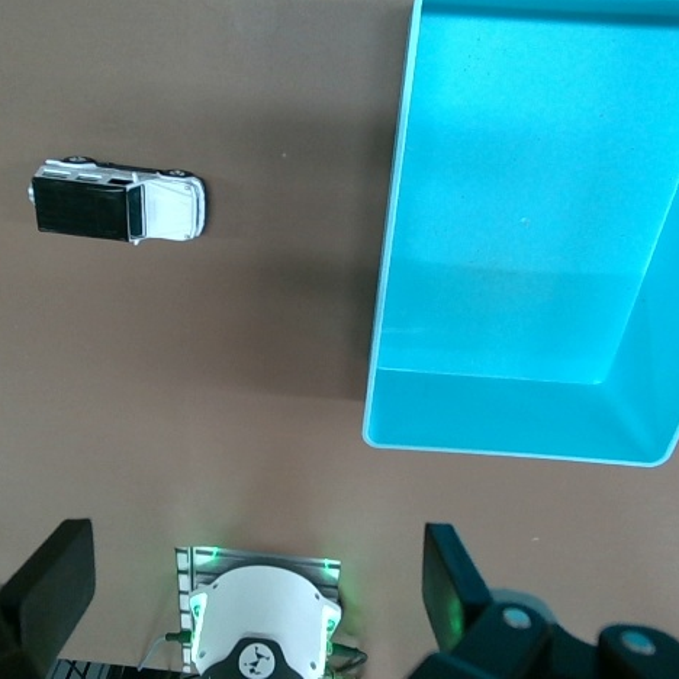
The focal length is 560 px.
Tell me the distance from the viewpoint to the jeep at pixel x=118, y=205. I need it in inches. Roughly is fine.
The depth is 16 inches.
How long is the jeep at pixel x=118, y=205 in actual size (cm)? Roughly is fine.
Roughly 13 centimeters.
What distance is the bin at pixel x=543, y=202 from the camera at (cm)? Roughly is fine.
Estimated at 44 centimeters.
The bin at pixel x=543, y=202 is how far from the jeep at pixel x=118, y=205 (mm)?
They're about 328 millimeters apart.
